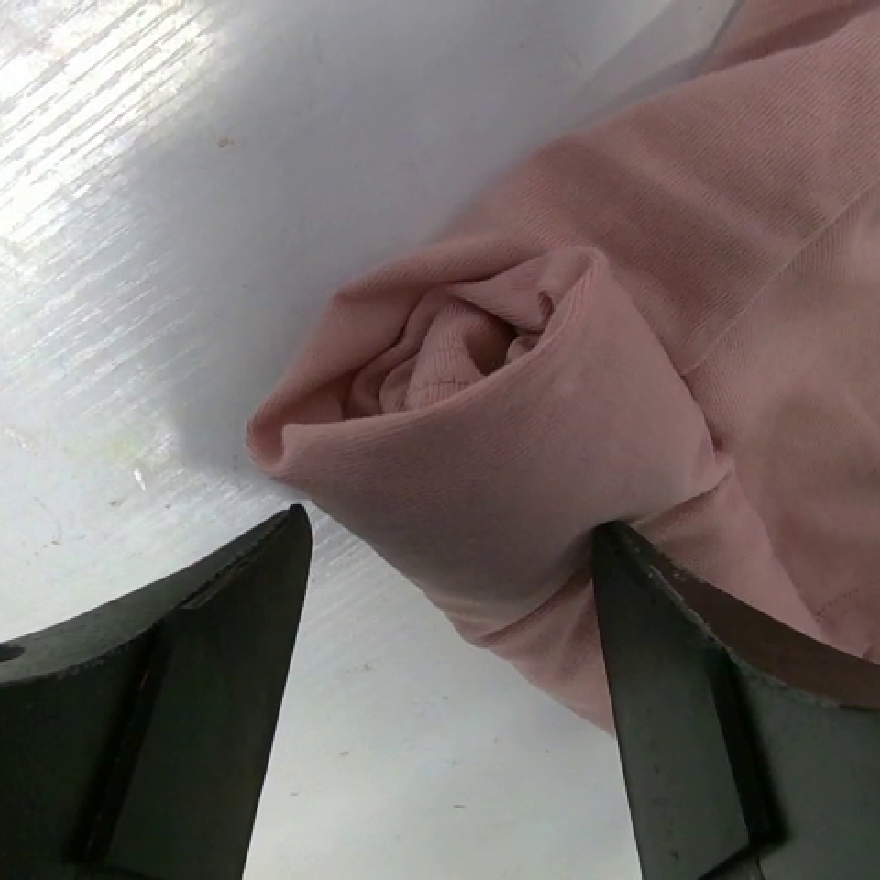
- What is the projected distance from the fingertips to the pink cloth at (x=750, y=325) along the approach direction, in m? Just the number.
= 0.03
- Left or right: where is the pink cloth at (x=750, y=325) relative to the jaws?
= right
